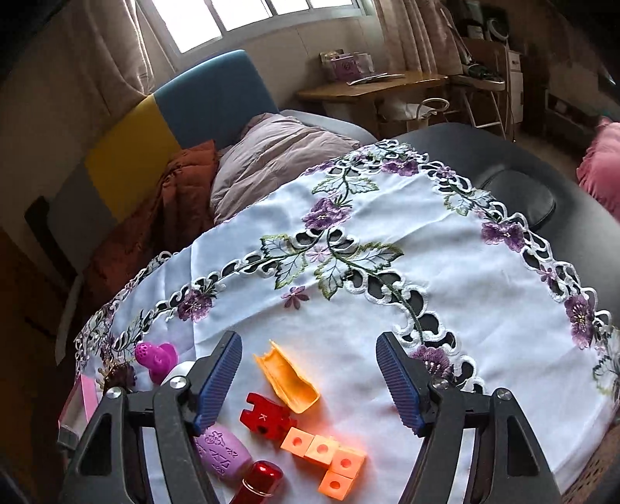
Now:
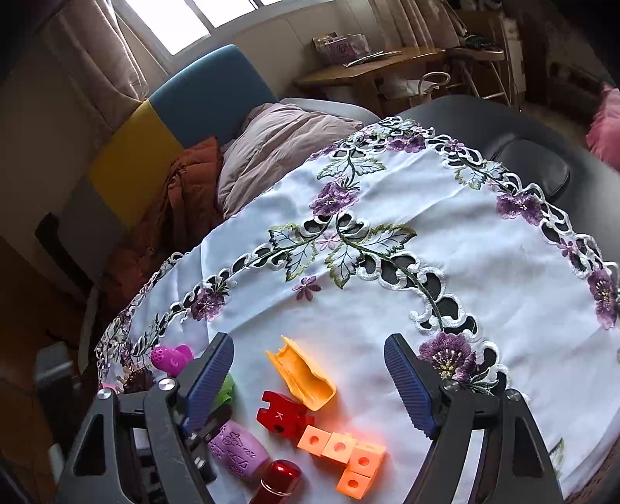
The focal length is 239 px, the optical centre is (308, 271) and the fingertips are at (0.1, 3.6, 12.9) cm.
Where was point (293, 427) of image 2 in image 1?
[276, 429]
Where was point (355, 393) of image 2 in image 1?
[338, 399]
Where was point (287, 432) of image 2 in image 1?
[270, 434]
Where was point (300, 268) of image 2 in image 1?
[289, 277]
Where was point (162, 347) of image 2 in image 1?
[146, 343]
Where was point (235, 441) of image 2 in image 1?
[218, 441]
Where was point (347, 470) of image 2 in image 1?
[330, 472]
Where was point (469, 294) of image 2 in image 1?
[450, 312]
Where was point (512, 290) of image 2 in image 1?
[491, 310]
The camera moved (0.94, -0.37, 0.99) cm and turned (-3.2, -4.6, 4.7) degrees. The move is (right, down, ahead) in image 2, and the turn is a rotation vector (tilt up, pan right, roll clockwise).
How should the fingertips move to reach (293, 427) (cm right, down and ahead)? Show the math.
Same point in image 1: (276, 429)
Lens distortion: too large to triangulate
Depth: about 15.5 cm
Right of the camera: about -1.2 cm
Down from the camera: about 12.0 cm
From the fingertips = (right, down, depth) - fingertips = (-1.2, 12.0, 15.5) - (0.1, 3.6, 12.9) = (-1.3, 8.4, 2.6) cm
Between the fingers? no
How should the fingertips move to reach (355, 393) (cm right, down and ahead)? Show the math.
Same point in image 1: (338, 399)
Lens distortion: too large to triangulate
Depth: about 16.4 cm
Right of the camera: about 3.6 cm
Down from the camera: about 9.4 cm
From the fingertips = (right, down, depth) - fingertips = (3.6, 9.4, 16.4) - (0.1, 3.6, 12.9) = (3.5, 5.8, 3.5) cm
Between the fingers? no
